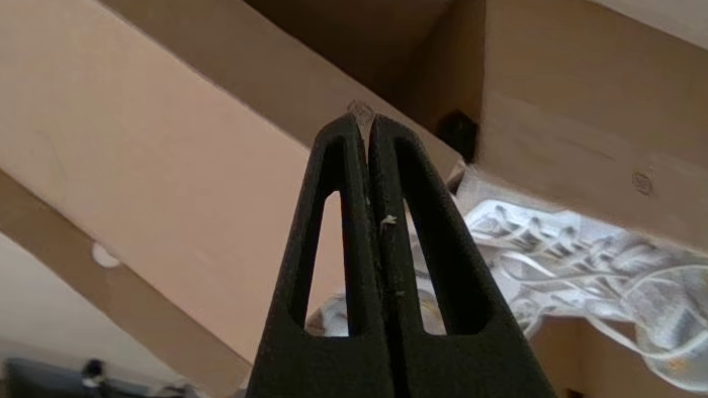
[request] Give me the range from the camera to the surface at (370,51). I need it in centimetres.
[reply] 38.1 cm.
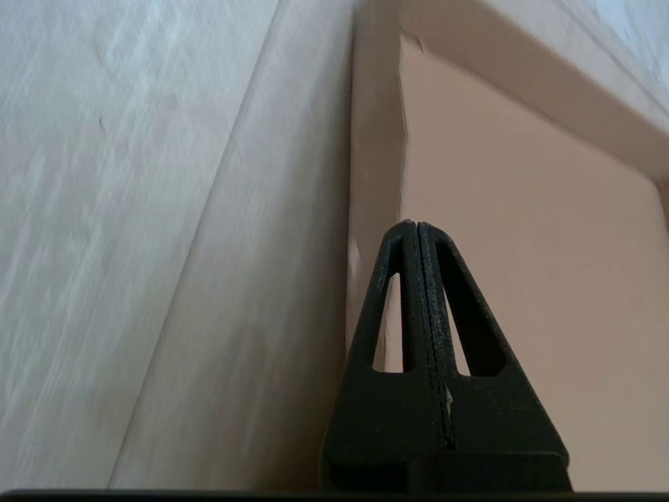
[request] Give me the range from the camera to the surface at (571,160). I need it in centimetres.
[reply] 28.3 cm.
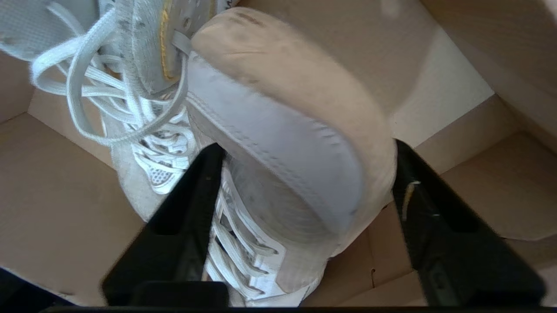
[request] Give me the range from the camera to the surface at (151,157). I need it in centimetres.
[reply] 19.6 cm.
